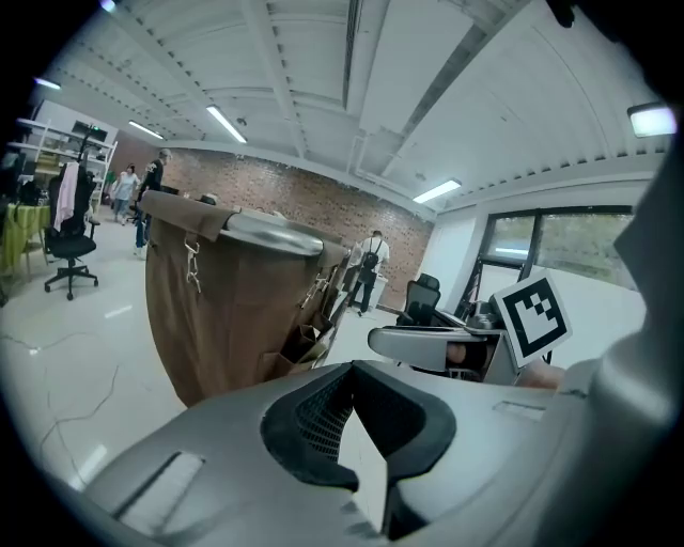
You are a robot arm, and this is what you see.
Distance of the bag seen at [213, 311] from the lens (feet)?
0.5
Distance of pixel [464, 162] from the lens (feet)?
5.7
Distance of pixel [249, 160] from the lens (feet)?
10.4
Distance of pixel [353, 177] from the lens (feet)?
10.7
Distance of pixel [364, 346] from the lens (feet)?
6.2
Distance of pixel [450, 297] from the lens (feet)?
8.2
